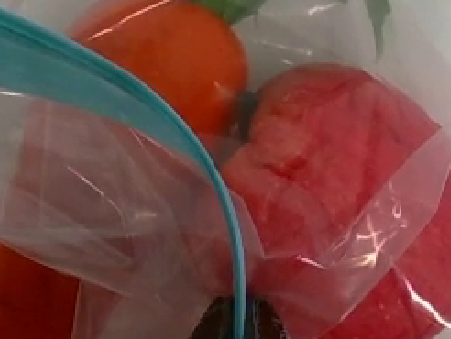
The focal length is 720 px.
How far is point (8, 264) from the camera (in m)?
0.153
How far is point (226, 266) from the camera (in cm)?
14.3
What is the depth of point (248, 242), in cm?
14.1
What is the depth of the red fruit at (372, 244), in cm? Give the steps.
True size ≈ 6.5 cm
Opposite edges: (260, 94), (437, 330)
Size in the image = √((437 − 260)² + (330 − 94)²) = 295 px
Distance from the camera = focal length × true size ÷ size in the image = 720 × 6.5 ÷ 295 = 15.9 cm
